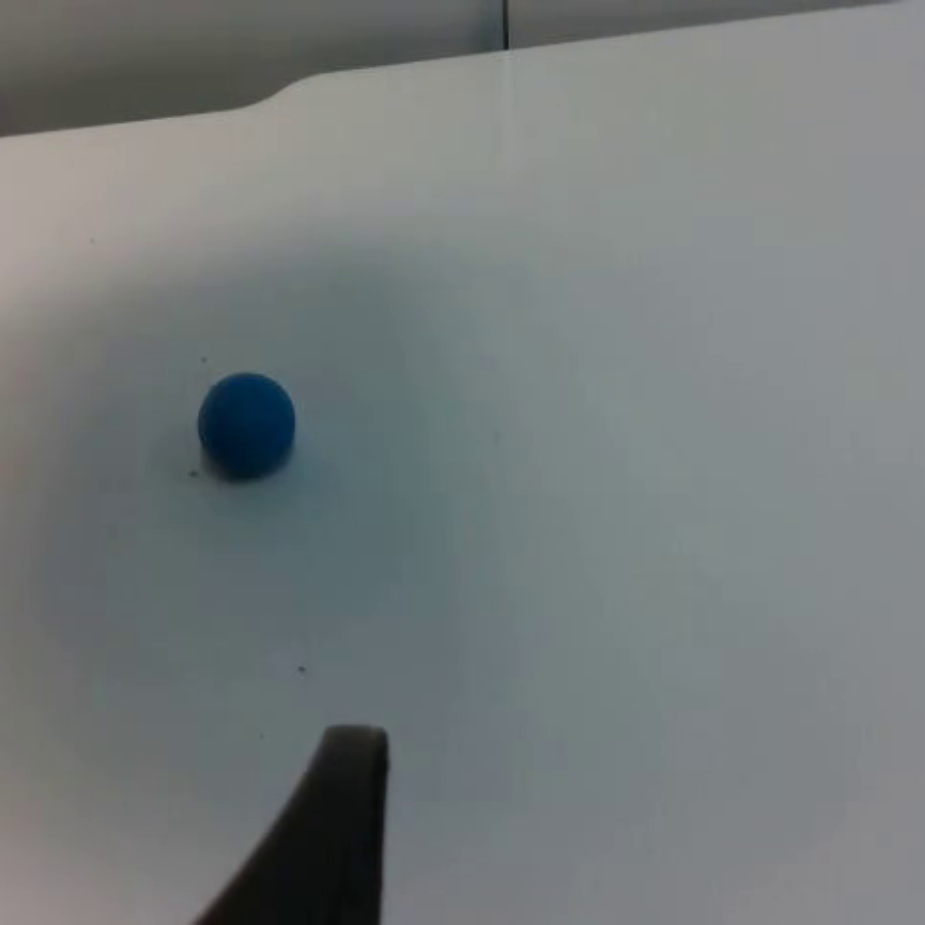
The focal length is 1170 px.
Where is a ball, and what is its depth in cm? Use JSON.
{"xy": [245, 426], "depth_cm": 47.1}
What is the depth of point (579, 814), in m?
0.372
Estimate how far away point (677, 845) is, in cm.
36.3
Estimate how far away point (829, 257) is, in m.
0.546
